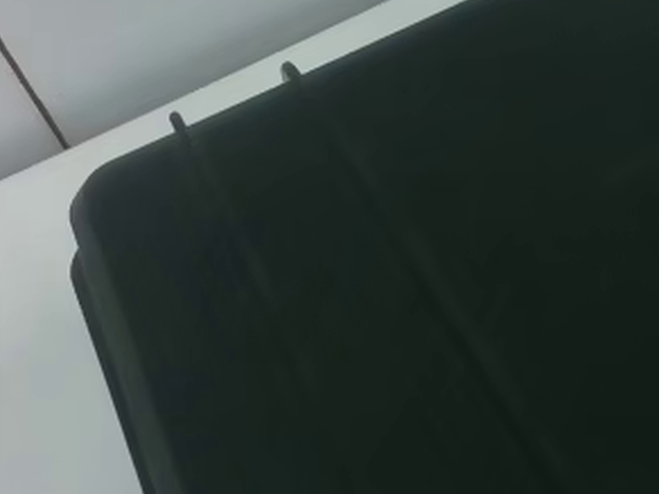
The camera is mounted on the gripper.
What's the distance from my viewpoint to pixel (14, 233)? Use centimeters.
40.6 cm.
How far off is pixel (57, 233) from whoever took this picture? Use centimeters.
40.2 cm.
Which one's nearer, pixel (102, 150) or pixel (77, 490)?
Pixel (77, 490).
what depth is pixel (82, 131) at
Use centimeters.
42.4 cm.
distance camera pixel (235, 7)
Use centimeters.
41.0 cm.
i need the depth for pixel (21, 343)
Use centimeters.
38.2 cm.
